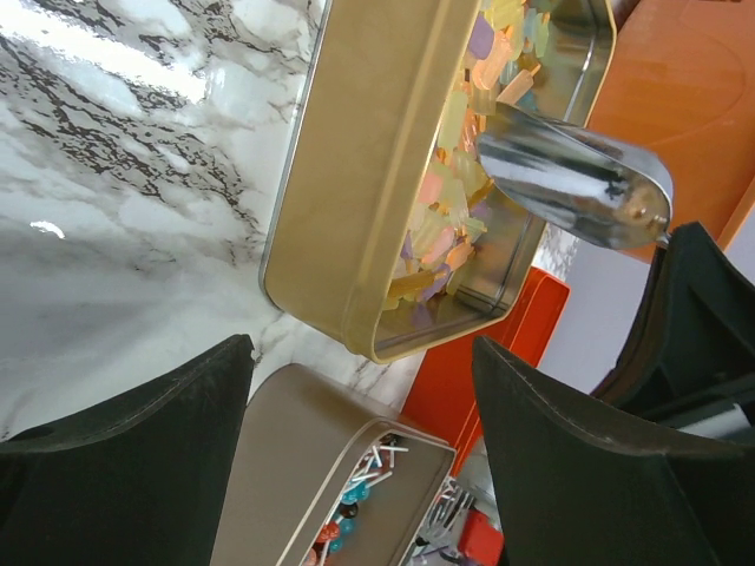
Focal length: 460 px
how far do I still have to push forward to be even with the gold tin at (355, 177)
Answer in inches. Answer in JSON.
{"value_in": 1.9}

